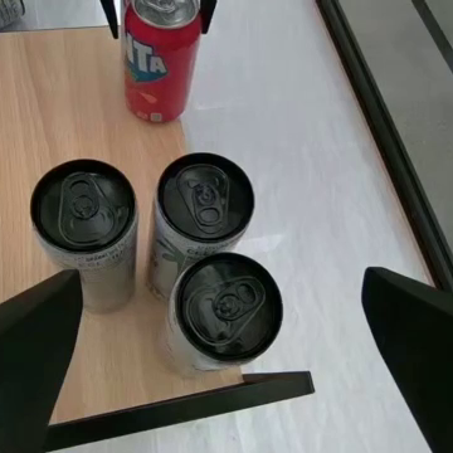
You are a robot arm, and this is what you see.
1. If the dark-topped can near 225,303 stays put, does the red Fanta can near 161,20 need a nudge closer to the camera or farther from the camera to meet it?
Closer
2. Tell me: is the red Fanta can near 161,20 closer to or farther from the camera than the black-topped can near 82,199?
Farther
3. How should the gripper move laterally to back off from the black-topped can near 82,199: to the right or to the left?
Right
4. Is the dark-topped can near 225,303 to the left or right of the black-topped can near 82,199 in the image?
Right
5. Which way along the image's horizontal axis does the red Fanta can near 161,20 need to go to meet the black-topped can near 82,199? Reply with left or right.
Left
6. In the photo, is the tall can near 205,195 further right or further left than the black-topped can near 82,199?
Right
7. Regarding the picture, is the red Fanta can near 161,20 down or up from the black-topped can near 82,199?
Up
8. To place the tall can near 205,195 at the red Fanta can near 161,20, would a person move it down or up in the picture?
Up
